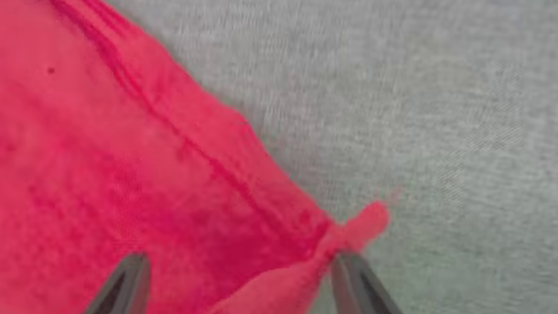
### For this image, determine the depth of pixel (501, 126).
I'd estimate 15.5 cm.

### What's the depth to pixel (380, 263)?
Roughly 15.3 cm from the viewpoint.

### How far away from the viewer does pixel (371, 184) sit?
It's roughly 15.5 cm from the lens.

### Need depth of pixel (538, 188) from the camera.
15.3 cm or so.

